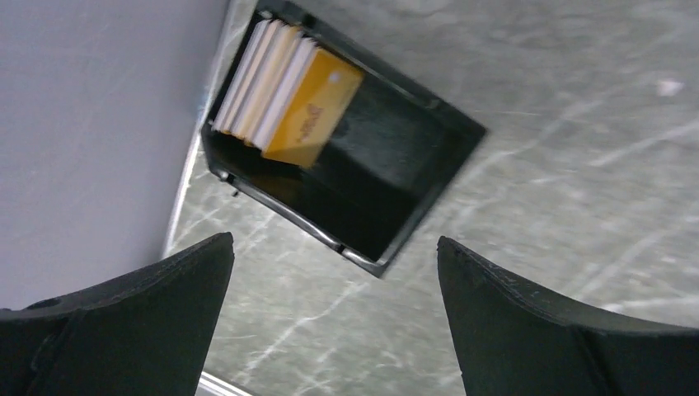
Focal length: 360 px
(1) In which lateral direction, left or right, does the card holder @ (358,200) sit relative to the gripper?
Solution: right
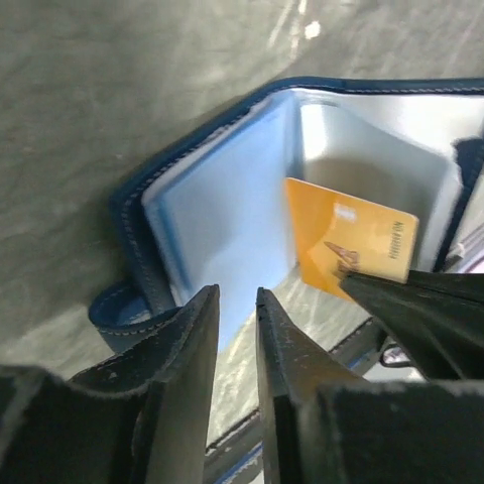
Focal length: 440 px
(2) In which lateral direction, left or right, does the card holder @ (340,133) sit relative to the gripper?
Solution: right
